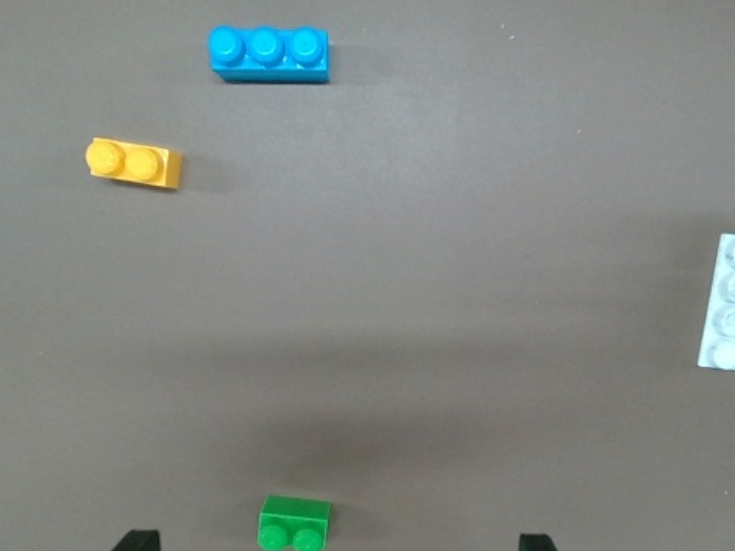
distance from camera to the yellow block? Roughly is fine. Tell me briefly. It's 49 cm away.
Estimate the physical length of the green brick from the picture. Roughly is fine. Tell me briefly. Somewhere around 6 cm.
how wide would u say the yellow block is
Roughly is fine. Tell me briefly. Just about 3 cm.
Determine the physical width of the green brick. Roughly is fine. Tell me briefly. Just about 4 cm.
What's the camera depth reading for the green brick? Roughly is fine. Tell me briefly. 56 cm or so.
